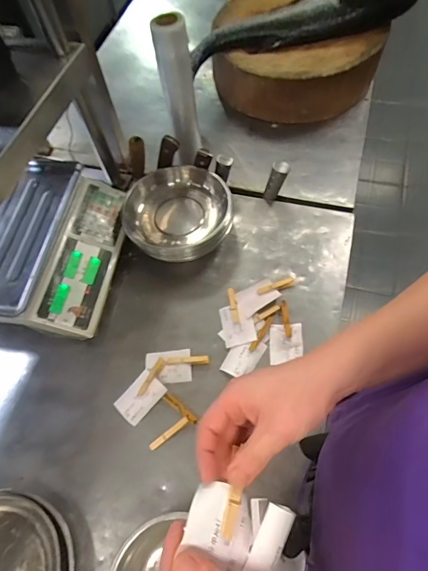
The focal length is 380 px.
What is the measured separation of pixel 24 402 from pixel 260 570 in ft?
1.64

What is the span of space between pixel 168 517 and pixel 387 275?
133.6cm

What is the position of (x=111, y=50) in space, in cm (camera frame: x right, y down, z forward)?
(-29.9, -68.4, 111.1)

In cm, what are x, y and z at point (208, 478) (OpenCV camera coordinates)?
(-0.4, 15.7, 30.6)

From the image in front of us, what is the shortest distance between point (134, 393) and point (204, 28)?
45.29 inches

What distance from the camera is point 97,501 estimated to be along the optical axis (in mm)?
559

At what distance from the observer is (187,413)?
605 millimetres

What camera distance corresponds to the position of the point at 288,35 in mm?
869

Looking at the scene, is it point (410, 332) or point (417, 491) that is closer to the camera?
point (417, 491)

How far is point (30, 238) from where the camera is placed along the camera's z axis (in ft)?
2.22

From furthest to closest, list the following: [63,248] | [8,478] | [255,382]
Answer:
[63,248] → [8,478] → [255,382]

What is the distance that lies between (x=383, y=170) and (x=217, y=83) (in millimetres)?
1107

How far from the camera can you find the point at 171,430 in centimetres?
59.1

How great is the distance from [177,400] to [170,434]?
5.4cm

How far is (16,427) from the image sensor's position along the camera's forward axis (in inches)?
24.36

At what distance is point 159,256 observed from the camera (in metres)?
0.70

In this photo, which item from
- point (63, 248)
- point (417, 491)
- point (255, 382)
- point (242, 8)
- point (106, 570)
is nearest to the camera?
point (417, 491)

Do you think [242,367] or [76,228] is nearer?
[242,367]

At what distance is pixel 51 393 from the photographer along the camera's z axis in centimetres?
64.3

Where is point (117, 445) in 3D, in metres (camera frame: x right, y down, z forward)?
(-0.152, 0.251, 0.591)

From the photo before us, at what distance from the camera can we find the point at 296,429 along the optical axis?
299mm

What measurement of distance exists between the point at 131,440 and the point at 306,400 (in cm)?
38.1

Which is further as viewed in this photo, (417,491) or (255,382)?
(255,382)
